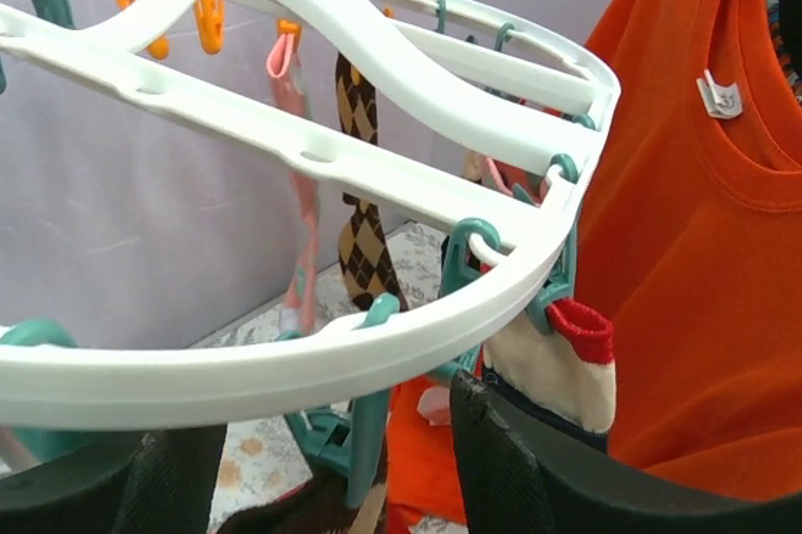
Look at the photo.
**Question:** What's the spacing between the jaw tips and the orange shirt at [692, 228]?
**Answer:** My estimate: 29.5 cm.

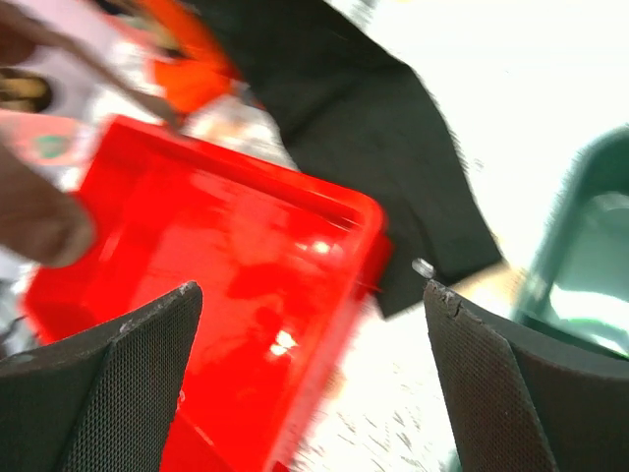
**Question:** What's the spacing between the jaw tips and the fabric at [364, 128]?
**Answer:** My estimate: 27.0 cm.

